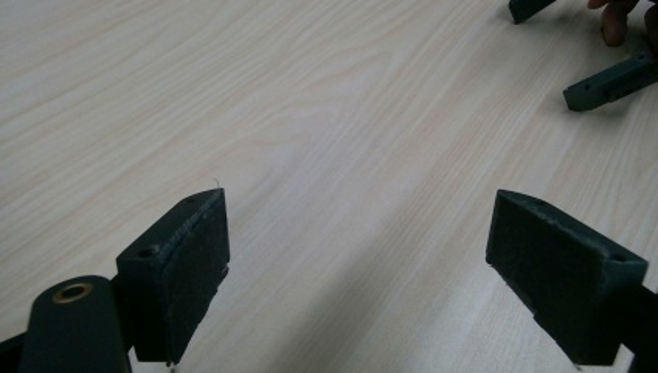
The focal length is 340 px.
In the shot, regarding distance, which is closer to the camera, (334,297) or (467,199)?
(334,297)

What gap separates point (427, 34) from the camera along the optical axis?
25.5 centimetres

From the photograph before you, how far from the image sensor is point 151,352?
0.067 m

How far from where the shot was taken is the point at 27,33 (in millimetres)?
233

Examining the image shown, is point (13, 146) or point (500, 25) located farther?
point (500, 25)

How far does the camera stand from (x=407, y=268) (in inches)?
6.41

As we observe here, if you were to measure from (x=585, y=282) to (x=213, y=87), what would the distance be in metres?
0.211

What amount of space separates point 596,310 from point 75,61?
0.955 feet

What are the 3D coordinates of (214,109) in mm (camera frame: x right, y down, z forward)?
(-70, -47, 207)

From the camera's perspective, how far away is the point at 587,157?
20.1 centimetres

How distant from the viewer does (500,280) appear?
0.530 feet

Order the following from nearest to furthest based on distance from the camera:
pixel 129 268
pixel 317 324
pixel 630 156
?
pixel 129 268
pixel 317 324
pixel 630 156

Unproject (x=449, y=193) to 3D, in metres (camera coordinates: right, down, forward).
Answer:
(0.066, 0.004, 0.185)

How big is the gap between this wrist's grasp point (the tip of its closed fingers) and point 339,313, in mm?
62

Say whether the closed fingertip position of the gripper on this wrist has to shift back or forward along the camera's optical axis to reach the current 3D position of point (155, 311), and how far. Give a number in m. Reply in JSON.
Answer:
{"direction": "back", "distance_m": 0.049}

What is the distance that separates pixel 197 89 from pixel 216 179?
7.0 cm

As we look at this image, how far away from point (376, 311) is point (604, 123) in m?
0.196

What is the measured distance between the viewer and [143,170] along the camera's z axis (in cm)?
18.3

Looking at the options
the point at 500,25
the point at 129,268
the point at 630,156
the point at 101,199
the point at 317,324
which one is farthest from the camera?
the point at 500,25

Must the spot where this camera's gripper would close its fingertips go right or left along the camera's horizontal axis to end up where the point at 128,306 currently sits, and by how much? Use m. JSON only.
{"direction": "left", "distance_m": 0.048}

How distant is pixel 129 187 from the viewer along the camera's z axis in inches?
6.98

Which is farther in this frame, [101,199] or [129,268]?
[101,199]

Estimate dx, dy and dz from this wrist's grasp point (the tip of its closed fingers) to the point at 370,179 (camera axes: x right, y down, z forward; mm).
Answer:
(13, -11, 73)

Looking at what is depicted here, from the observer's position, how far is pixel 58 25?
0.239 metres

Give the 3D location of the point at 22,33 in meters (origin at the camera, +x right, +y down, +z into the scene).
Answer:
(-0.213, -0.106, 0.232)

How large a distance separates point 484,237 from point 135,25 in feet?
0.893

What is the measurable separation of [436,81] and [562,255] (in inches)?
7.11
